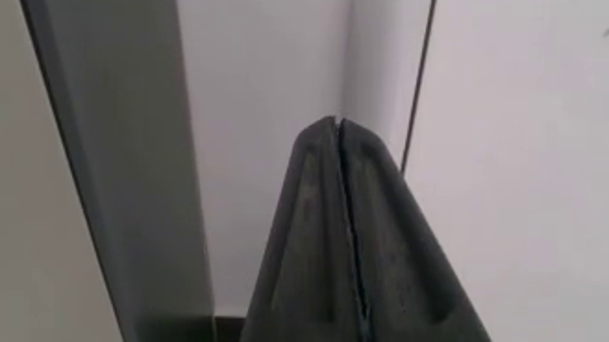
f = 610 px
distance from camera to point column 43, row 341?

426 mm.

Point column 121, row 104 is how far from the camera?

363 mm.

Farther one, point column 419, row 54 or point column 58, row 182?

Point column 58, row 182.

